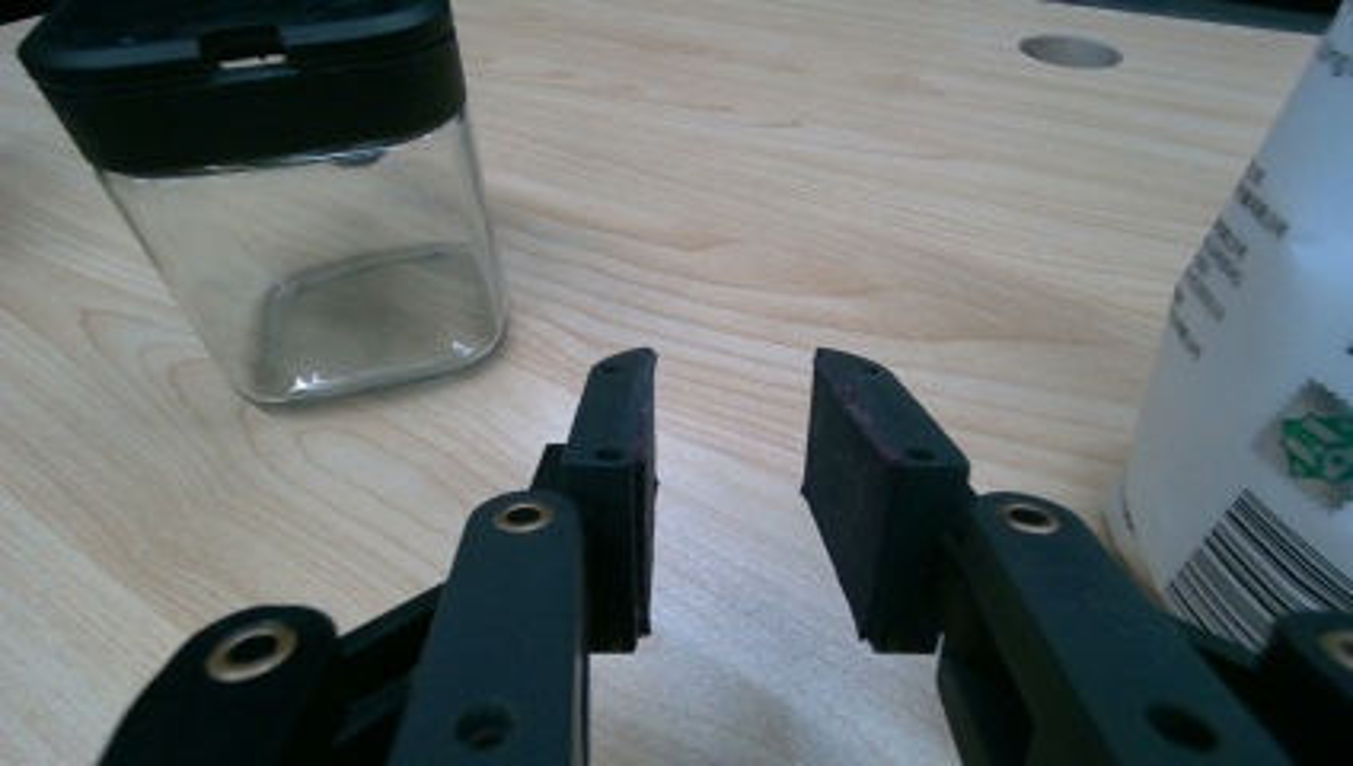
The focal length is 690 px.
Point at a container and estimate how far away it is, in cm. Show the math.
Location: (266, 119)
Endpoints: (121, 213), (472, 147)
Apparent span = sqrt((472 - 121)**2 + (213 - 147)**2) = 357 px
Real span ~ 6.8 cm
Depth = focal length * real span / apparent span = 690 * 6.8 / 357 = 13.1 cm
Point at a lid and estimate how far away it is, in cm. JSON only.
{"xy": [199, 84], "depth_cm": 11.7}
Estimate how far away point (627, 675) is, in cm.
12.5
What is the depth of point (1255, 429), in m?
0.095
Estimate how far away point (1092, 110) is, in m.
0.303
